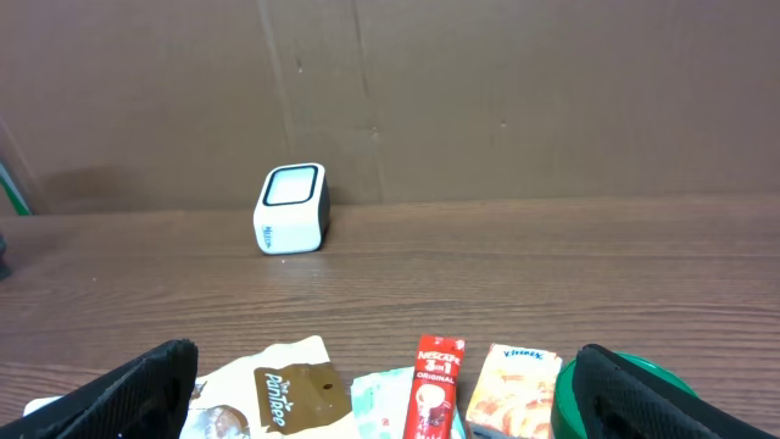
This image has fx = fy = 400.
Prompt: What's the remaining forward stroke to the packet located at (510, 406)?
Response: roughly 11.4 cm

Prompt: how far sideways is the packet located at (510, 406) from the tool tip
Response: right: 8.1 cm

